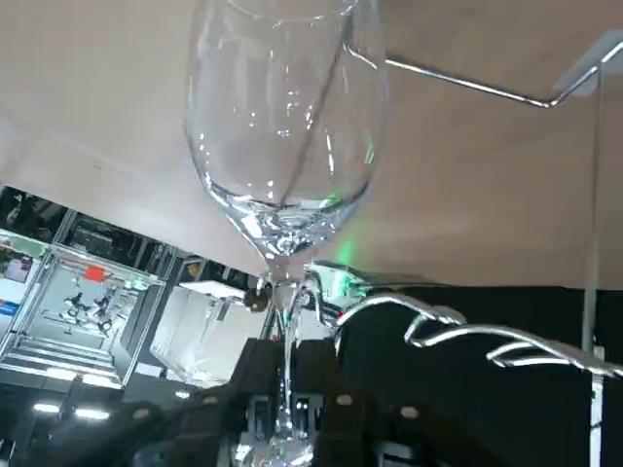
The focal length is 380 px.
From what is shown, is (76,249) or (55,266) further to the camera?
(55,266)

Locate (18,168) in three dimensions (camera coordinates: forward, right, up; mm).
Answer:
(1067, -845, 197)

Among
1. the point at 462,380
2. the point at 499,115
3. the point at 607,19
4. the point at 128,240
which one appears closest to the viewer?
the point at 607,19

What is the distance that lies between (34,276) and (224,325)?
248.2cm

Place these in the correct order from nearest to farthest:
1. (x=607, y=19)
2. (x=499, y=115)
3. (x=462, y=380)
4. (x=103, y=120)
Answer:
(x=607, y=19), (x=499, y=115), (x=103, y=120), (x=462, y=380)

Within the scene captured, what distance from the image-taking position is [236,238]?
1.178 m

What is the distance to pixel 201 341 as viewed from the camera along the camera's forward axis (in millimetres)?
4035

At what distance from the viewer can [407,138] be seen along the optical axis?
1.510 feet

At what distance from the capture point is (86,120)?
2.142ft

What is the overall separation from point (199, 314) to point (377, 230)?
3.747 m

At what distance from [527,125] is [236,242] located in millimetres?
969

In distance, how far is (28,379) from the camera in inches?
178.69

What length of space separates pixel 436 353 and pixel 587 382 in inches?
18.04

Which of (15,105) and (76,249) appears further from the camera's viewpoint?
(76,249)

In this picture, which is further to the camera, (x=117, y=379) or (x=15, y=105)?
(x=117, y=379)

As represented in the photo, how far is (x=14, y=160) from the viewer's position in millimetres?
993

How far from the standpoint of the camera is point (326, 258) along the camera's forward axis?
43.38 inches

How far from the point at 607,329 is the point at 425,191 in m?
1.017

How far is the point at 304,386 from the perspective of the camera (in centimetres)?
11.2

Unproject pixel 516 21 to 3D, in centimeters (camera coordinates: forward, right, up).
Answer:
(28.6, 15.5, 16.5)

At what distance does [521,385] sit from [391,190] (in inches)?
35.25

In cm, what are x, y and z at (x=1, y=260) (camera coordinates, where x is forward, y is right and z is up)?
(435.2, -365.1, -26.6)

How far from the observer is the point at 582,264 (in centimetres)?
66.4
